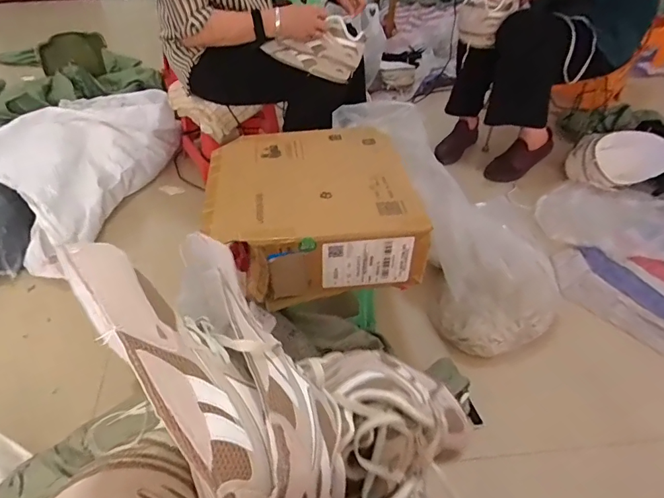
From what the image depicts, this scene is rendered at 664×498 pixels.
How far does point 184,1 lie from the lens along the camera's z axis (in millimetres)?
976

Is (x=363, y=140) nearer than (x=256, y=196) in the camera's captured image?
No

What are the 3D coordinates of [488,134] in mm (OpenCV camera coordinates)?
(540, -401, 1571)

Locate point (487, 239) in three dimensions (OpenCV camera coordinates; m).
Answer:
(0.319, -0.020, 0.933)

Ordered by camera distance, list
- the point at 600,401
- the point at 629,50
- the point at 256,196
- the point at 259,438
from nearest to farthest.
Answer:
the point at 259,438 → the point at 256,196 → the point at 600,401 → the point at 629,50

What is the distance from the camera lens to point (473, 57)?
1.402 m

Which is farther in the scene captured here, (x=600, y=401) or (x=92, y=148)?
(x=92, y=148)

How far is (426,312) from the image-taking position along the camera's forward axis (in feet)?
3.385

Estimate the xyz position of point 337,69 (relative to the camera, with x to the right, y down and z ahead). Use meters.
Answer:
(0.010, -0.478, 1.159)

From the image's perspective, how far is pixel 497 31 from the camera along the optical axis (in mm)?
1313

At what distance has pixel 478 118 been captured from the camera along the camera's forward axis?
156.9cm

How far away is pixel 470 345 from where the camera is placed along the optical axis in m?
0.954

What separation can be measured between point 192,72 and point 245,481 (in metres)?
1.172

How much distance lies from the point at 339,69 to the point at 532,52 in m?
0.601

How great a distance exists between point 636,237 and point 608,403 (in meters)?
0.525

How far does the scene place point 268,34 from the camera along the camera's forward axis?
41.09 inches

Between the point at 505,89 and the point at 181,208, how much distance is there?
3.610 ft

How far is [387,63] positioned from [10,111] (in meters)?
1.564

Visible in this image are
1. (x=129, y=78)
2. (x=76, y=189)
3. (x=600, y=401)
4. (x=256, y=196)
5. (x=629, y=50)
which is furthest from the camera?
(x=129, y=78)

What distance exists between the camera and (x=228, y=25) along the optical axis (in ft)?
3.299

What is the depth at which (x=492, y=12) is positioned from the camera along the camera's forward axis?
1.299 meters

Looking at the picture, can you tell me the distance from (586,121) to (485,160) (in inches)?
13.77

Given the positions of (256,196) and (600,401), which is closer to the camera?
(256,196)
